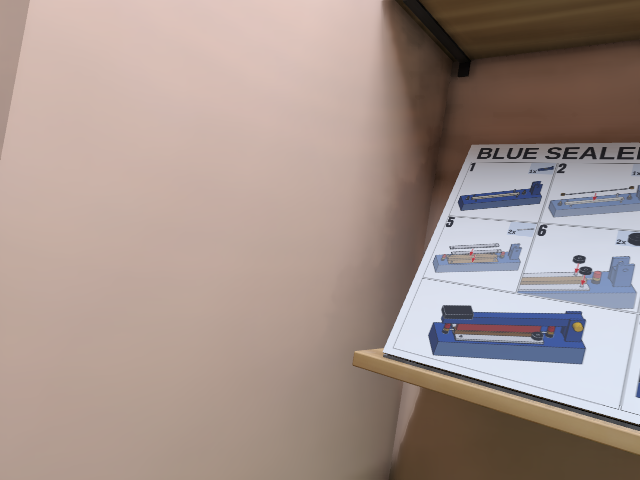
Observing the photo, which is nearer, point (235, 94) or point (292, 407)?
point (235, 94)

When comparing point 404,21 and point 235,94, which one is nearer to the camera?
point 235,94

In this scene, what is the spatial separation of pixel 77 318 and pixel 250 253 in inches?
6.21

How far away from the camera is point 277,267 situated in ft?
1.551

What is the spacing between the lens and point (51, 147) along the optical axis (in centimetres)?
30.1

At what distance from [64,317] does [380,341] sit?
416 mm

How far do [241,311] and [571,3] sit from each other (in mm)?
475

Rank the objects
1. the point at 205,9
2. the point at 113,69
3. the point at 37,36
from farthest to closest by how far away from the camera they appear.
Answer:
the point at 205,9 → the point at 113,69 → the point at 37,36

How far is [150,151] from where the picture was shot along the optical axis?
0.354m

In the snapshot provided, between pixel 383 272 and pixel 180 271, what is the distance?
31.2cm

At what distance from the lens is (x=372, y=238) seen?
603 millimetres

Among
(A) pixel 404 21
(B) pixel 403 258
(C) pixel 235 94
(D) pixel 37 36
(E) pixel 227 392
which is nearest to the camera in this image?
(D) pixel 37 36

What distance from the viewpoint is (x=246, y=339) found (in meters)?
0.450

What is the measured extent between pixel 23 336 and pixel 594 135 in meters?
0.623

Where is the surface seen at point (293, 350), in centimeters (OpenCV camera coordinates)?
(-2.7, 11.3, 50.5)

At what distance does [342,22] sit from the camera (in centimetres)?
51.2

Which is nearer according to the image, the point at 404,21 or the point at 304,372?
the point at 304,372

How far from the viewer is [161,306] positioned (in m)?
0.375

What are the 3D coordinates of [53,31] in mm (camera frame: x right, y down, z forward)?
(-159, -124, 295)

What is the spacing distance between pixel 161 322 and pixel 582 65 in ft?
1.911

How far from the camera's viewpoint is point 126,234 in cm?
34.6

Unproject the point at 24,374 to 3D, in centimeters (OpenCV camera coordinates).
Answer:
(-18.1, 8.2, 30.2)

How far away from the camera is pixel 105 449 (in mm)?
350
